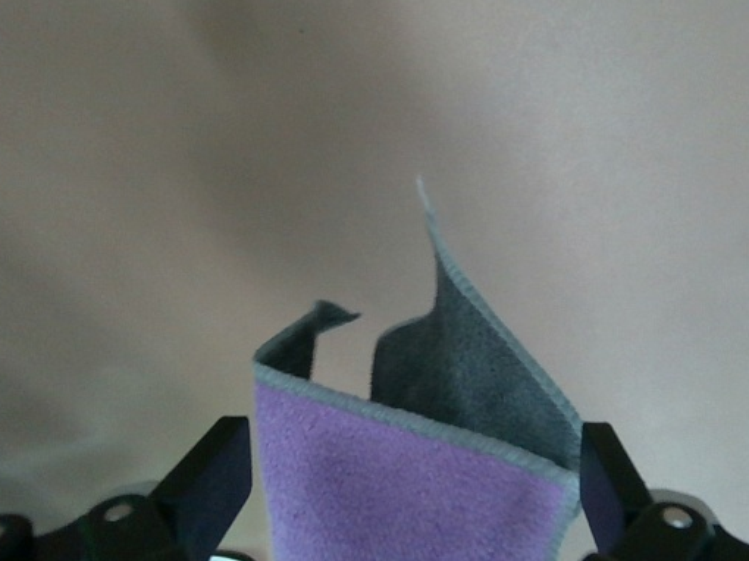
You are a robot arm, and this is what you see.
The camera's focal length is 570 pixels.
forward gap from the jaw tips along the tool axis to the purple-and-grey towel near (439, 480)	0.8 cm
